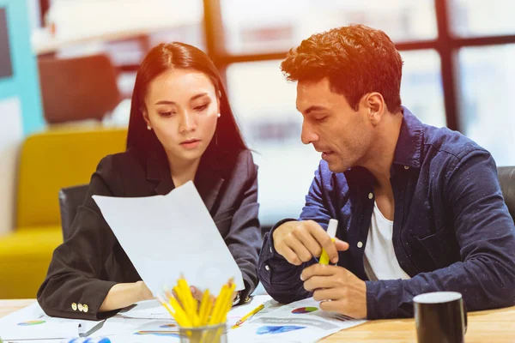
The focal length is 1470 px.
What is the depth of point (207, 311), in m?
2.58
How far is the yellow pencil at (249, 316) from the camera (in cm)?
299.0
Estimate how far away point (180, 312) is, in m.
2.58
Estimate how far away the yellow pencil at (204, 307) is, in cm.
257.6
